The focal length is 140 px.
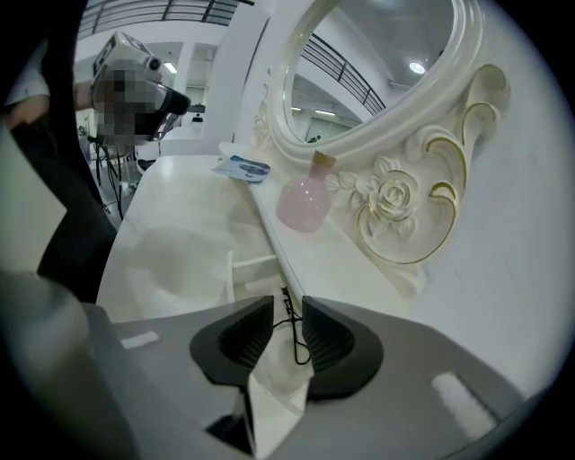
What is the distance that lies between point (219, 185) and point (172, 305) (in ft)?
1.180

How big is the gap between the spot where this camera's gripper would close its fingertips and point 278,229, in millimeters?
97

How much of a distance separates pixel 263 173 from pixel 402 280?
34.0 cm

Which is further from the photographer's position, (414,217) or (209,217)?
(209,217)

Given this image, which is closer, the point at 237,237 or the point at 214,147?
the point at 237,237

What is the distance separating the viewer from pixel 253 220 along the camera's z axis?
12.60 inches

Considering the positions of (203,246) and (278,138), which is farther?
(278,138)

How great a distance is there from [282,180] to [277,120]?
0.635 feet

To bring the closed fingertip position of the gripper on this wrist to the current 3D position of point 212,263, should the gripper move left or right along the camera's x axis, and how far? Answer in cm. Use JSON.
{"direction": "left", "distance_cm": 12.1}

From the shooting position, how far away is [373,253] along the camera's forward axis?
7.17 inches

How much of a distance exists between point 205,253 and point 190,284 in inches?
2.40

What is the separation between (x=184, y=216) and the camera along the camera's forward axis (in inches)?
10.20

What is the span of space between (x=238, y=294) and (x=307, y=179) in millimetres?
189

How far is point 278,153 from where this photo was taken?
34.6 centimetres

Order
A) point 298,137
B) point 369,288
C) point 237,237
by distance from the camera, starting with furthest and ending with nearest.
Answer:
point 298,137, point 237,237, point 369,288

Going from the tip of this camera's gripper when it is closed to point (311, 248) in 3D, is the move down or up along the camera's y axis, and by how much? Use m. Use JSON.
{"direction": "up", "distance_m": 0.028}

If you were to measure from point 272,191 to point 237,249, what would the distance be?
0.426ft

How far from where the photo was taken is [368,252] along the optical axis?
0.618 feet

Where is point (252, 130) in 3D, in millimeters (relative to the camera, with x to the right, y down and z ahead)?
(-138, -387, 455)

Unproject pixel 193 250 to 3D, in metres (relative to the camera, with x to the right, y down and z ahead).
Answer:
(-0.169, 0.037, 0.213)

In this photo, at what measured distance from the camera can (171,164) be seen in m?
0.419

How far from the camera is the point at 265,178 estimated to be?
0.295 metres

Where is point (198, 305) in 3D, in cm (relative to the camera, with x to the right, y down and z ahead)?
(-12.5, 10.5, 15.3)

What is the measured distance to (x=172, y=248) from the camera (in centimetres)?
19.8

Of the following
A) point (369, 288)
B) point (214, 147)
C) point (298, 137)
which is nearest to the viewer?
point (369, 288)

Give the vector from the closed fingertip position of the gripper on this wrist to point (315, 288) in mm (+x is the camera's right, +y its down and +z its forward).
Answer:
(37, 11, 31)

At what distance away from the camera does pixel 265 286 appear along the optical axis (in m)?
0.200
